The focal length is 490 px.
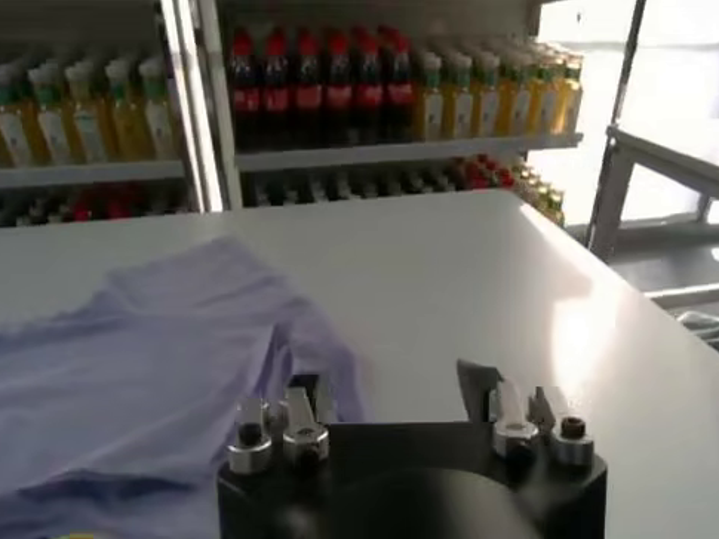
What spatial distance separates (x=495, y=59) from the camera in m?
1.14

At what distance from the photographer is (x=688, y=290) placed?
1.35 m

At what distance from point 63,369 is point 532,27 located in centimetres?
152.8

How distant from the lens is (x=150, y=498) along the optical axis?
0.968ft

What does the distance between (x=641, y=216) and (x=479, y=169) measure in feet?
4.48

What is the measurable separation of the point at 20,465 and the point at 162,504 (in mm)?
101

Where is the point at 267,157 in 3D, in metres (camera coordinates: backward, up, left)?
(-1.139, 0.256, 0.209)

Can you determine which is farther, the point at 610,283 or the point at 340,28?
the point at 340,28

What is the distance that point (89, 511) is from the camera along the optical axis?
0.940ft

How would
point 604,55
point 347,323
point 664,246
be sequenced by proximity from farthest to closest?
point 664,246
point 604,55
point 347,323

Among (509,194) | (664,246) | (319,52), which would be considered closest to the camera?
(509,194)

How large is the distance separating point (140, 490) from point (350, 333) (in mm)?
202

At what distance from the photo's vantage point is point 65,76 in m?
1.05

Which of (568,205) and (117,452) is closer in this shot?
(117,452)

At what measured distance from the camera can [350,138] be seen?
118.5cm

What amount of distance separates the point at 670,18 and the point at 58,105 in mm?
1995

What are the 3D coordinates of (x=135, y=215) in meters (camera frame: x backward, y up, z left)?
(-1.228, 0.132, 0.547)

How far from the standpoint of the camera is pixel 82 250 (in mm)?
582

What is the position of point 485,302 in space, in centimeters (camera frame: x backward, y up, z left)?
(-47.2, -3.2, -12.3)

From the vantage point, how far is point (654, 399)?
0.35 m

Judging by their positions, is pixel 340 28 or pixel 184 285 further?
pixel 340 28

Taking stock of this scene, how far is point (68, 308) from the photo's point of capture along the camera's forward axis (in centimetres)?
48.0

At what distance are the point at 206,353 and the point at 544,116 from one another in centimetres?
109.8
